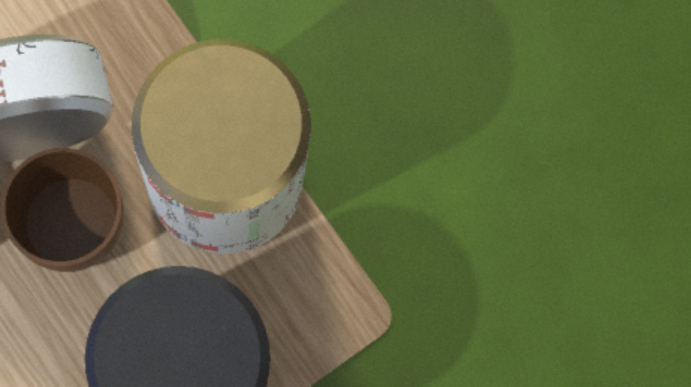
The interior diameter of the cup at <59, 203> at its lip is 0.050 m.
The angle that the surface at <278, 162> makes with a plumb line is 89 degrees.
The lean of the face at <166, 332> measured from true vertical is 90 degrees.
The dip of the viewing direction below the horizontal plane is 78 degrees.
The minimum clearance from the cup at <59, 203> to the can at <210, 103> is 0.012 m.
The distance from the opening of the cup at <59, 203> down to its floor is 0.040 m.
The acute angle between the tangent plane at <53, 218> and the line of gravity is 90 degrees.
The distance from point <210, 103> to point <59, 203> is 0.132 m.
